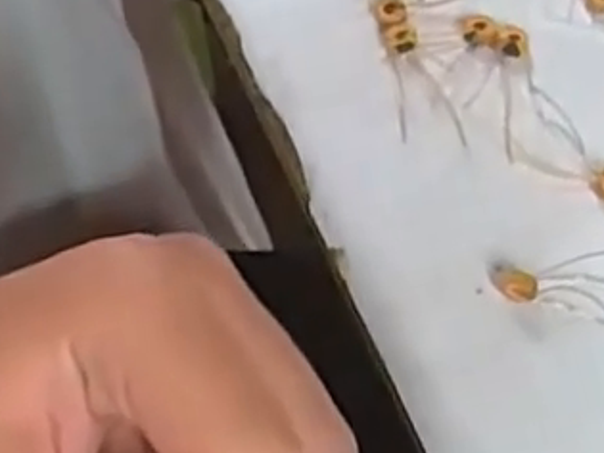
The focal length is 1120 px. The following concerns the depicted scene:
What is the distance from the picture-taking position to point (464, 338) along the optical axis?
1.128 ft

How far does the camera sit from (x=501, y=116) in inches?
14.61

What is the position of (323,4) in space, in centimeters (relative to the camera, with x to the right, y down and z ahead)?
(0.7, -7.8, 39.0)

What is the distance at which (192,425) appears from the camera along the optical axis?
0.191 metres

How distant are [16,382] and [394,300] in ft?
0.537

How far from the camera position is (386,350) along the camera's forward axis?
1.128ft

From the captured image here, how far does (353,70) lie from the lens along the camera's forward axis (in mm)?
381

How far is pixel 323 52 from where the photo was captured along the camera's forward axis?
384 millimetres

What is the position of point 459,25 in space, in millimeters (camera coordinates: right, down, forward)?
(55, -69, 382)

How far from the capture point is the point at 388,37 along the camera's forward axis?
38.2cm

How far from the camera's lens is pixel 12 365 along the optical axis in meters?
0.208

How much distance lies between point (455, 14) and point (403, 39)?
2.1cm

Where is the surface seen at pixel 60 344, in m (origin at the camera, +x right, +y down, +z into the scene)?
(-0.043, 0.021, 0.206)

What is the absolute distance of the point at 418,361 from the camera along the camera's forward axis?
13.41 inches
